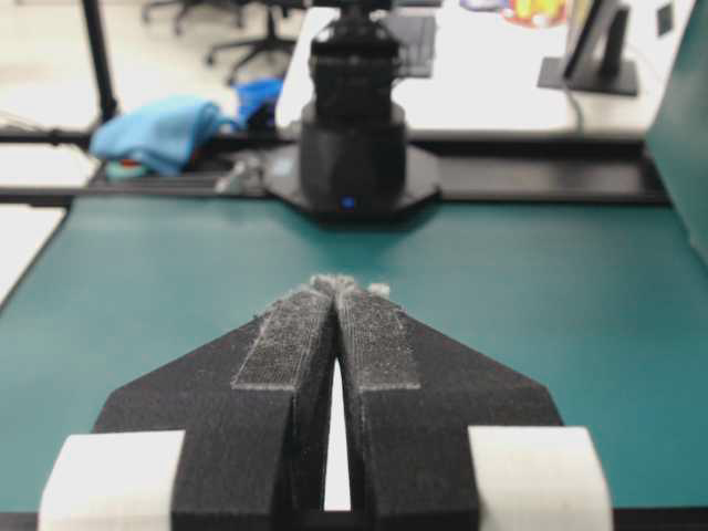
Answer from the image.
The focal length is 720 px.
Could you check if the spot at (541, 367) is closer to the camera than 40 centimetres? No
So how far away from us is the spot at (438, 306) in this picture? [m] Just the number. 0.646
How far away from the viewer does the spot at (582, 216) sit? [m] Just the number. 0.800
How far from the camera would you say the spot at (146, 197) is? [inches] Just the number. 31.7
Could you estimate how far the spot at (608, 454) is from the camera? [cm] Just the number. 50.2
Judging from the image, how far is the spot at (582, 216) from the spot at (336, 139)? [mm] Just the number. 294
